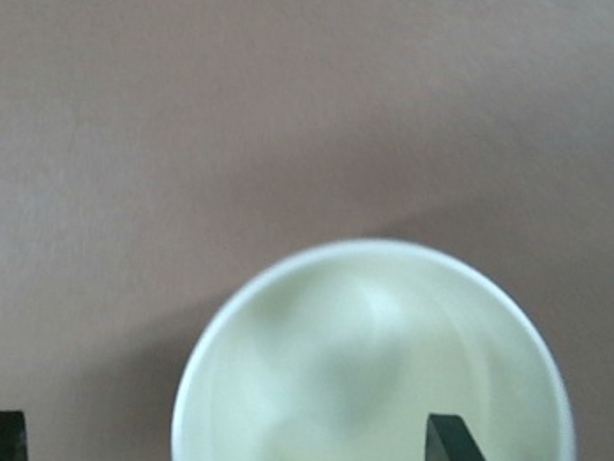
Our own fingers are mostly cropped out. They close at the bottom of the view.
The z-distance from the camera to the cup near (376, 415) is 21cm.
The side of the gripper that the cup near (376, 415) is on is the right.
